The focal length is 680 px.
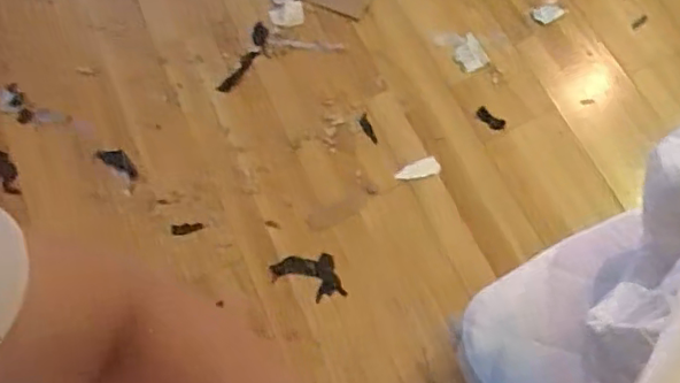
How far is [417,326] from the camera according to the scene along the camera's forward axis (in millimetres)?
1421

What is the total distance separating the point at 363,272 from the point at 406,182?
0.765ft

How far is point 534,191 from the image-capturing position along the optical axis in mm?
1544

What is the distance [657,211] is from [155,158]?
1.159m

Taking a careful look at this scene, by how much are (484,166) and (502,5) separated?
0.467 metres

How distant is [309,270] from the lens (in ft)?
4.947

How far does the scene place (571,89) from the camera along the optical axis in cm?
163.4

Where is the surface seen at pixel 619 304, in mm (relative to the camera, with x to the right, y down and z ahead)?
(308, 124, 723)

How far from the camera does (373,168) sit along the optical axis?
1.577 m

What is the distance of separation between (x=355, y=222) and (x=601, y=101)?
2.225 feet

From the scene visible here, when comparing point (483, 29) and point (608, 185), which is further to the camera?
point (483, 29)

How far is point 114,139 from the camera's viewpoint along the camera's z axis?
161.2 centimetres

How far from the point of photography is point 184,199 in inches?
60.78

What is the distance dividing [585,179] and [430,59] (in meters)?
0.485

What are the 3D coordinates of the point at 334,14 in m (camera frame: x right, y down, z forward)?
(-0.011, -0.446, 1.708)

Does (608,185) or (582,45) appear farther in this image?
(582,45)

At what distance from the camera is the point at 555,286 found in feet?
2.985

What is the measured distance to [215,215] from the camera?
1.521 m

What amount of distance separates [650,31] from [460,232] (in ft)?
2.596

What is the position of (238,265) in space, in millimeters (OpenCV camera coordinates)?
(-217, 159, 1518)
